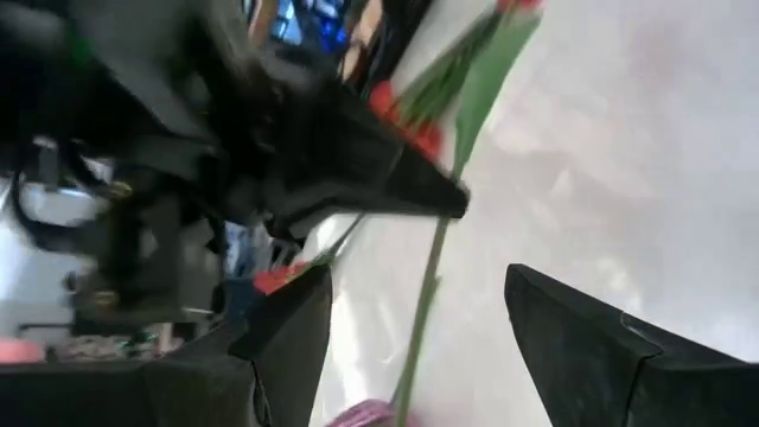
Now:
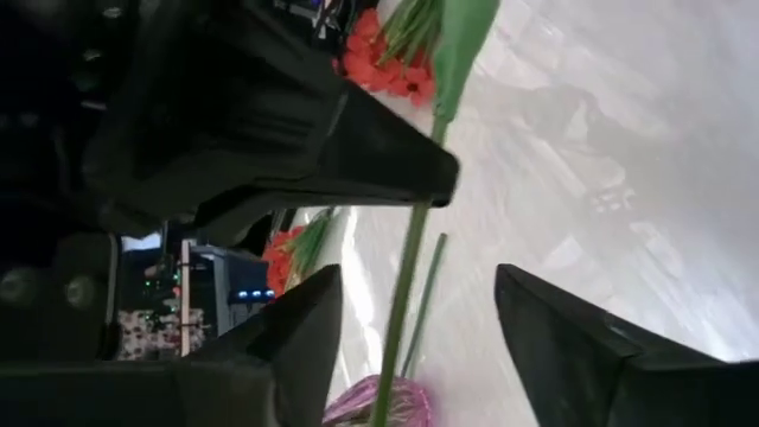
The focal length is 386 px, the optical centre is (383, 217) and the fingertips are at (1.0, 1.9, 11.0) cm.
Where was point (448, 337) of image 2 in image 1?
[439, 374]
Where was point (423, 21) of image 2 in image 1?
[433, 98]
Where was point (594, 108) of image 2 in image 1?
[576, 168]
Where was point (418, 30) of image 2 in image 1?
[427, 104]
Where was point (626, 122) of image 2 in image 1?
[601, 180]
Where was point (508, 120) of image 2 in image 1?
[504, 177]
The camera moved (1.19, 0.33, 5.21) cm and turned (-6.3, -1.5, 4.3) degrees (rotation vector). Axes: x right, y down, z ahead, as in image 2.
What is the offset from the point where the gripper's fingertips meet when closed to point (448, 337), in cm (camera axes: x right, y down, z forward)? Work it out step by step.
Match in image 1: (439, 374)
Lens distortion: small
Corrected for the turn = (439, 374) rotated by (6.3, 1.5, -4.3) degrees = (457, 322)
Disparity in y = 322 - 337 = -15 px
Pixels from centre = 322 - 217 = 105 px
Depth = (focal length * move down - pixels from centre * move ahead) / disparity = (386 * 0.33 - 105 * 5.21) / (-15) = (127.38 - 547.05) / (-15) = -419.67 / (-15) = 28.0 cm
Right of the camera = (x - centre x) * depth / focal length = (448 - 383) * 28.0 / 386 = 4.7 cm
Down from the camera = (y - centre y) * depth / focal length = (337 - 217) * 28.0 / 386 = 8.7 cm
From the fingertips = (right, down, depth) - fingertips = (4.7, 8.7, 28.0) - (1.0, 1.9, 11.0) = (3.7, 6.8, 17.0) cm
Is that point where the fingertips would close? no
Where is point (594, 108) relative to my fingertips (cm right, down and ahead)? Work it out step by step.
Match in image 1: (576, 168)
Lens distortion: small
Corrected for the turn = (576, 168) rotated by (6.3, 1.5, -4.3) degrees = (587, 108)
Disparity in x = 587 - 594 = -7 px, too small to triangulate
Depth ≈ 18.2 cm
Right of the camera ≈ 10.1 cm
Down from the camera ≈ -5.2 cm
From the fingertips = (right, down, depth) - fingertips = (10.1, -5.2, 18.2) - (1.0, 1.9, 11.0) = (9.1, -7.1, 7.2) cm
Is that point where the fingertips would close? no
